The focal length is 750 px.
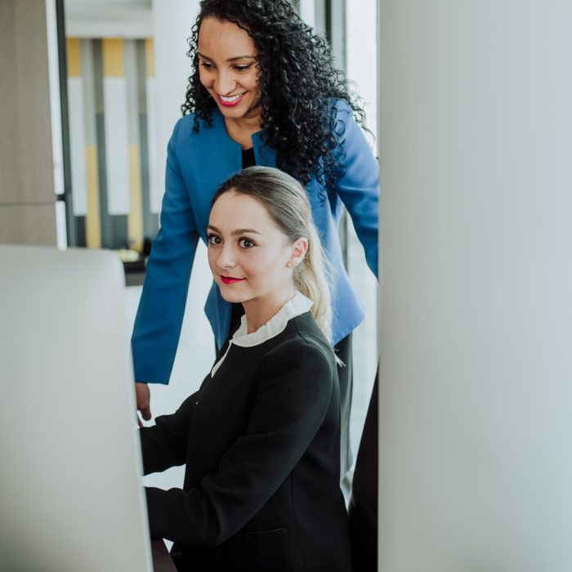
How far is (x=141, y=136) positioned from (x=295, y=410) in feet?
23.0

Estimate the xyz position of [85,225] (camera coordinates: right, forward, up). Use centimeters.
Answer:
(-206, 768, 62)

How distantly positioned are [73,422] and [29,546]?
160 mm

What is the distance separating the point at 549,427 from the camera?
55 cm

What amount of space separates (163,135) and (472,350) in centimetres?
378

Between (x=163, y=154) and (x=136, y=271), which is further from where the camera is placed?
(x=136, y=271)

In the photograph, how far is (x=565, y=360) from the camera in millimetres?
536

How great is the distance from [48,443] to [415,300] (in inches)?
11.5

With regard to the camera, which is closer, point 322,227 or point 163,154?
point 322,227

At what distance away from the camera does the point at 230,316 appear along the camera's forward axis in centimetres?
150

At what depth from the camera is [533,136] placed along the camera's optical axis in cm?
51

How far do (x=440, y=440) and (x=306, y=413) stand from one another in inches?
17.4

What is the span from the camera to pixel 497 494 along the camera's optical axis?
0.57 metres

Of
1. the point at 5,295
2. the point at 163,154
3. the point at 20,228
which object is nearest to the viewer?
the point at 5,295

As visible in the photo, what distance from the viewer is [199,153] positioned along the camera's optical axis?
4.94 feet

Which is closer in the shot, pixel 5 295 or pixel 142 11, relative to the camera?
pixel 5 295

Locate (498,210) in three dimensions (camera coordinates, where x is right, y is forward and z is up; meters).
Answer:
(0.15, 0.53, 0.05)

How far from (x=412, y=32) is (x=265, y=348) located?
0.67 metres

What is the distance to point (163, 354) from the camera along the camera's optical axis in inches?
62.8

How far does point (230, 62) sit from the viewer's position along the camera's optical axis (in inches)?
54.4

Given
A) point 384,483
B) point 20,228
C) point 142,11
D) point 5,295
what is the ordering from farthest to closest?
point 142,11 > point 20,228 > point 384,483 > point 5,295

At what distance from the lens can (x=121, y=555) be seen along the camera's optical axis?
1.81 ft

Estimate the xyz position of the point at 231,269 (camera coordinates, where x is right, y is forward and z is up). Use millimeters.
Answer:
(-87, 1194, 27)
